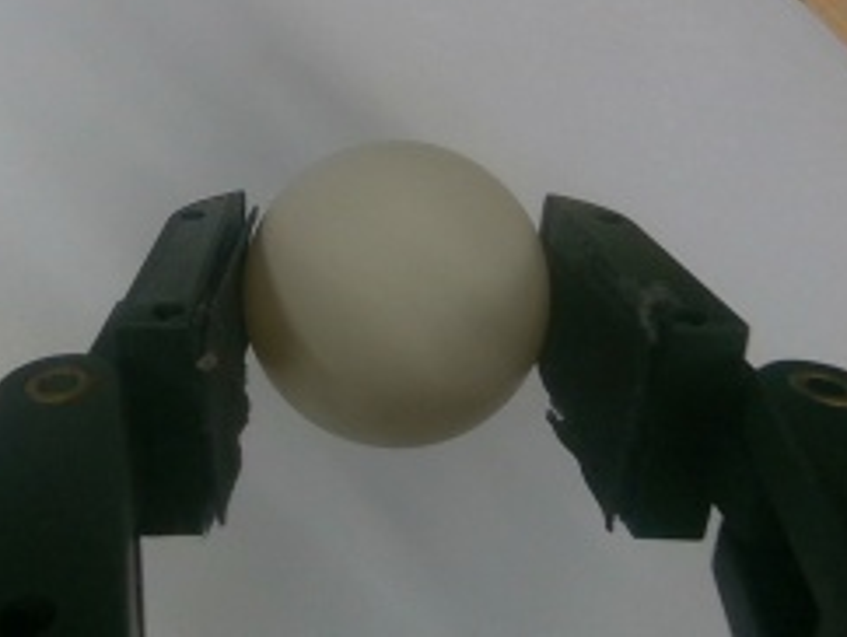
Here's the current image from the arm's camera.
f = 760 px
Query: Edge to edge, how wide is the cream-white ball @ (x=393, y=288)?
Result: Approximately 3.6 centimetres
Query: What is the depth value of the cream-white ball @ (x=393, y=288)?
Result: Approximately 8.6 centimetres
